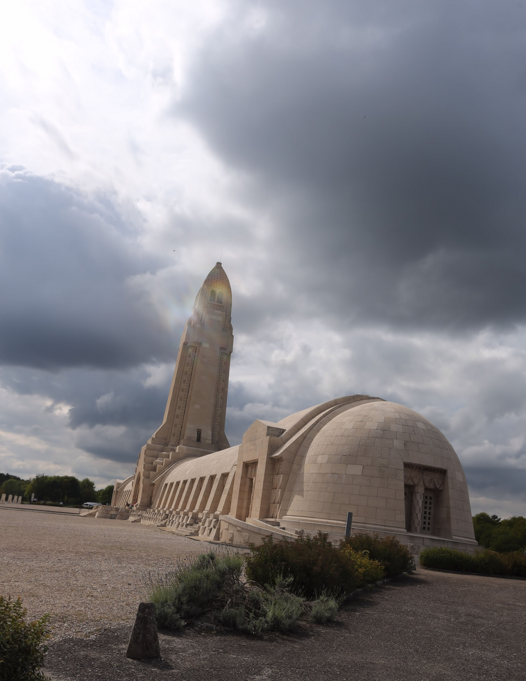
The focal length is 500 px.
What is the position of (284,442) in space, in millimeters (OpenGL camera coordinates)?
(914, -4445, -21925)

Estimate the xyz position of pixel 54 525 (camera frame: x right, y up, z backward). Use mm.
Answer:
(-8549, -7607, -20548)

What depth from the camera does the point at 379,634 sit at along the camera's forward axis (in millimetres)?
6873

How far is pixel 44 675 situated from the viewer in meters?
4.17

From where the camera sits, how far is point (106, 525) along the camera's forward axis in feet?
85.6

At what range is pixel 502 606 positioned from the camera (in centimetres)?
988

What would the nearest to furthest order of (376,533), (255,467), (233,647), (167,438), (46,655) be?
(46,655), (233,647), (376,533), (255,467), (167,438)

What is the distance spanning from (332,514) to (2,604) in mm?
15726

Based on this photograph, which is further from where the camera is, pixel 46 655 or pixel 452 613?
pixel 452 613

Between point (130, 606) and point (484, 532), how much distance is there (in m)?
43.1

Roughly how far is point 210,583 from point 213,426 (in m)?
50.0

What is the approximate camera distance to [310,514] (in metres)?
18.8

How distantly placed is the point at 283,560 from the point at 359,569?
243cm

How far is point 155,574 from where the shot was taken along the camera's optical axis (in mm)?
9606

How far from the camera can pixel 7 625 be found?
3.64m

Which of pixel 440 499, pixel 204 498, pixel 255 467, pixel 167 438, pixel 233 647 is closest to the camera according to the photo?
pixel 233 647

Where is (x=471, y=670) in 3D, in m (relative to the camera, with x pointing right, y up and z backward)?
(2.30, -3.65, -5.63)

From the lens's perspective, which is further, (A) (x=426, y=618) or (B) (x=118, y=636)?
(A) (x=426, y=618)

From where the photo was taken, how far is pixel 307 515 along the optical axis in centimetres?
1887

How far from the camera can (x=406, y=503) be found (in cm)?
1916

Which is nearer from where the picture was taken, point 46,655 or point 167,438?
point 46,655

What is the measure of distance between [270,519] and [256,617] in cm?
1437

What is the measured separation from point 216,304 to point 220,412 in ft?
42.3
